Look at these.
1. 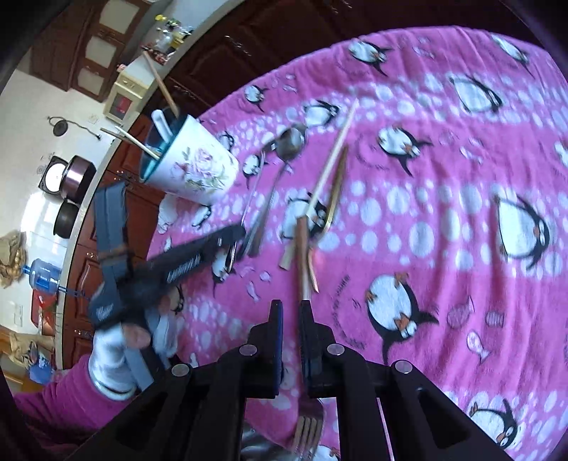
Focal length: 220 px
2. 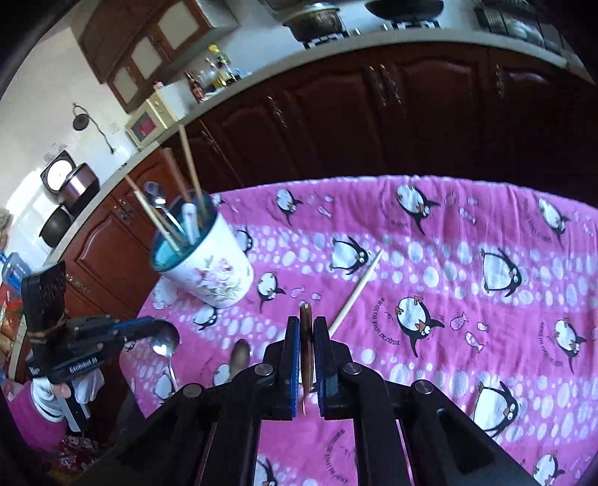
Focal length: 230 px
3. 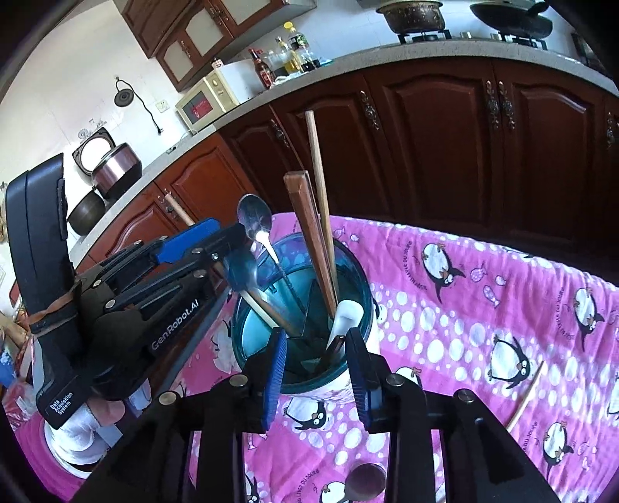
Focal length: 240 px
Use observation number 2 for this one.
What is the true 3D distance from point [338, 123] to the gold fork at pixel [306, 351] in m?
0.85 m
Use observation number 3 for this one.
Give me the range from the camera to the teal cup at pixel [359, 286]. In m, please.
0.17 m
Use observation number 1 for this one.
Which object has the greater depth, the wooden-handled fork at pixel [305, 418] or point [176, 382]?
the wooden-handled fork at pixel [305, 418]
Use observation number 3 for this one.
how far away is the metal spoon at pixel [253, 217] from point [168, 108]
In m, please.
1.72 m
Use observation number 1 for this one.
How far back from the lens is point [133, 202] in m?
0.97 m
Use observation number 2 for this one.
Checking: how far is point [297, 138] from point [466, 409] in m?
0.96 m
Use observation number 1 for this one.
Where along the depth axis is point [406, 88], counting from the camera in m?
0.16 m
